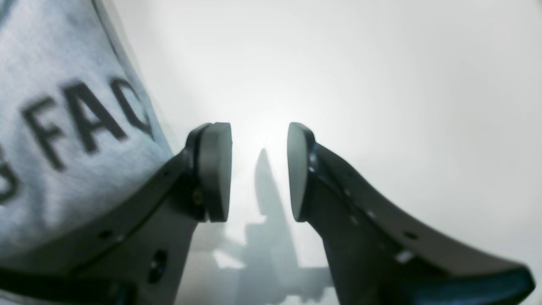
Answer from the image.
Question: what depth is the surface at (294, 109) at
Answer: about 0.173 metres

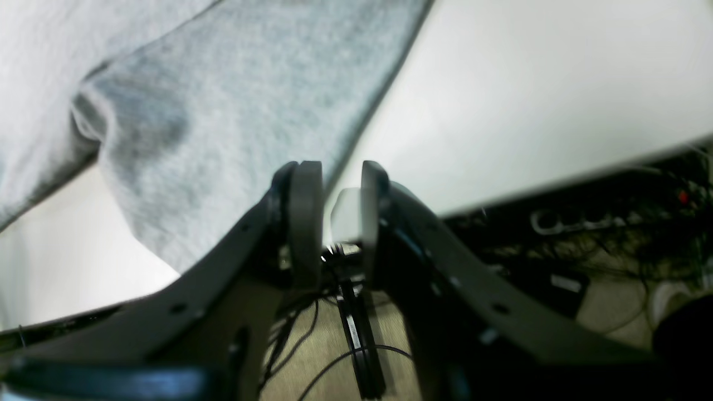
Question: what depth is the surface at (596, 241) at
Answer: about 0.698 metres

